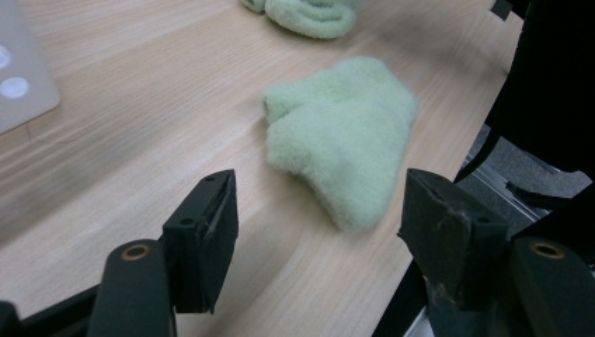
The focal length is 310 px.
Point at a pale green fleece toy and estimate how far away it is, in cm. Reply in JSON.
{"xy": [340, 114], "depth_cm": 16.2}
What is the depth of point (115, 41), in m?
0.17
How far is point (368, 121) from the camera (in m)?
0.17
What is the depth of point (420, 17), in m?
0.29
